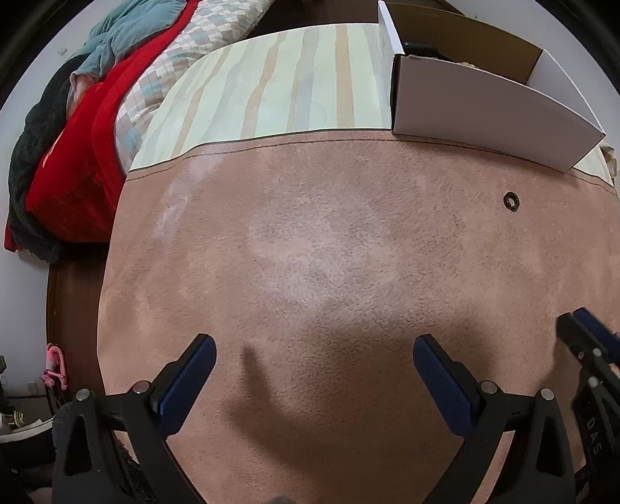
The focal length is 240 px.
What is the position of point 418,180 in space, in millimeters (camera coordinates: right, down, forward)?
(70, -48, 142)

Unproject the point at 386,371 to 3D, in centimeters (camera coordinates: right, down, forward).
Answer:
(4.3, 6.7, 11.9)

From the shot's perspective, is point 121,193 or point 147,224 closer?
point 147,224

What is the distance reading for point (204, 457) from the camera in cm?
12.1

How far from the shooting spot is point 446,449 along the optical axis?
9.6cm

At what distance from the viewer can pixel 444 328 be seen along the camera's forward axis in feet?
0.387

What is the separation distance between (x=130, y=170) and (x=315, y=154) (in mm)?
213

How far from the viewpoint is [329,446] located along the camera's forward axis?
4.43 inches

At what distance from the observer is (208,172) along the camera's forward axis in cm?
17.7

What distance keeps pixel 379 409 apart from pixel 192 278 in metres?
0.149

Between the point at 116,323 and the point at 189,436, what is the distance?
0.120 m

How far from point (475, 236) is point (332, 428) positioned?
147 mm

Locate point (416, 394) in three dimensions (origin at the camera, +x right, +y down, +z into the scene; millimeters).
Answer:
(61, 81, 112)

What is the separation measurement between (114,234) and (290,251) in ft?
0.650

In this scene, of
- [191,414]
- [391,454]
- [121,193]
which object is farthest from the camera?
[121,193]

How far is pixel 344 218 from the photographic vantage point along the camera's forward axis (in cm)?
14.5

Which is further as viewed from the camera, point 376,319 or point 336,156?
point 336,156

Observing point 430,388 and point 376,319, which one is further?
point 376,319

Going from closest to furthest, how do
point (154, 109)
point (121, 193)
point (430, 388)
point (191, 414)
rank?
point (430, 388), point (191, 414), point (121, 193), point (154, 109)

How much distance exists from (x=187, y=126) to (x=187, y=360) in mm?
222

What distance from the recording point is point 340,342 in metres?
0.128

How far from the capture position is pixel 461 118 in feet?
0.388

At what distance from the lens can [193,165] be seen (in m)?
0.183
